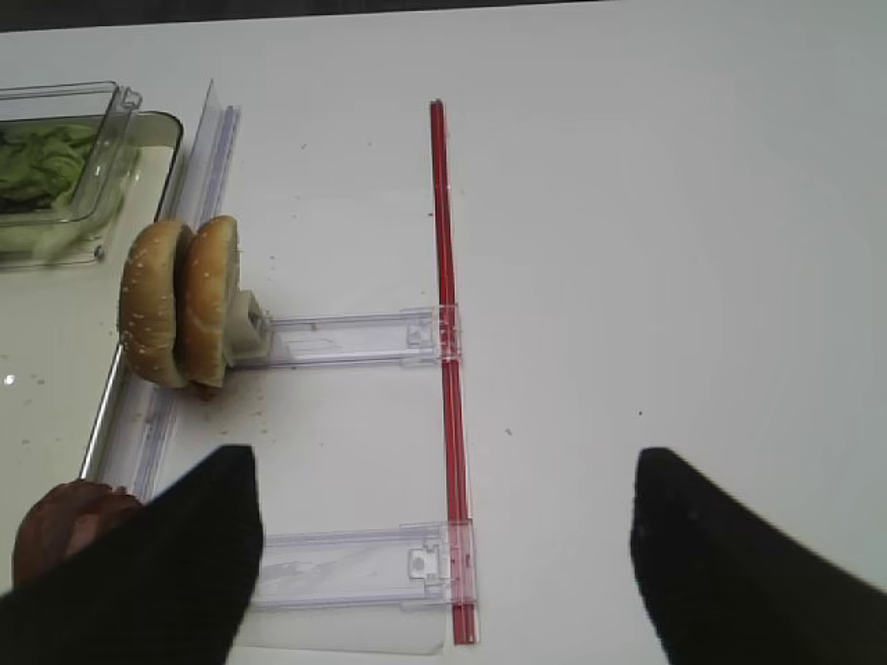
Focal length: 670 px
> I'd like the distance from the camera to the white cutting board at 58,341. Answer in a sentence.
Along the camera's viewing axis, the white cutting board at 58,341 is 41.3 cm out.
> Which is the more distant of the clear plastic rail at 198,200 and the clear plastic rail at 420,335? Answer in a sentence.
Of the pair the clear plastic rail at 198,200 and the clear plastic rail at 420,335, the one farther out is the clear plastic rail at 198,200.
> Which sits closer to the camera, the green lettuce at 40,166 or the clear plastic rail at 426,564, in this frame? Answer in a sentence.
Of the green lettuce at 40,166 and the clear plastic rail at 426,564, the lower depth value goes to the clear plastic rail.
